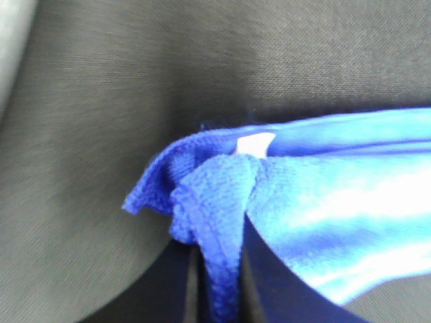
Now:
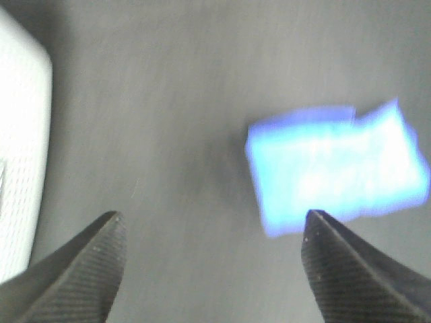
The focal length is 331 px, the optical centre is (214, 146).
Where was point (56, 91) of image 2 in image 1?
out of view
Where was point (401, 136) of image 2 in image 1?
out of view
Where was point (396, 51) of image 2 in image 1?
out of view
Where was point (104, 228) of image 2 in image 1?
on the gripper
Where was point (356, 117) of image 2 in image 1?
out of view
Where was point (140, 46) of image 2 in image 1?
out of view
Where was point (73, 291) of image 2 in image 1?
on the gripper
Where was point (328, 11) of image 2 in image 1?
out of view
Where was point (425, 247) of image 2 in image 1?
out of view
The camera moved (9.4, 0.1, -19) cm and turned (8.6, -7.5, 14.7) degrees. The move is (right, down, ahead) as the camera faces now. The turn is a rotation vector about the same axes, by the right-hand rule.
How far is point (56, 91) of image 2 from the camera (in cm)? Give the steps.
In image 1: out of view, so can't triangulate
Depth ≈ 38.4 cm
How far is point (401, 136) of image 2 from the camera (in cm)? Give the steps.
In image 1: out of view, so can't triangulate
Depth ≈ 38.9 cm
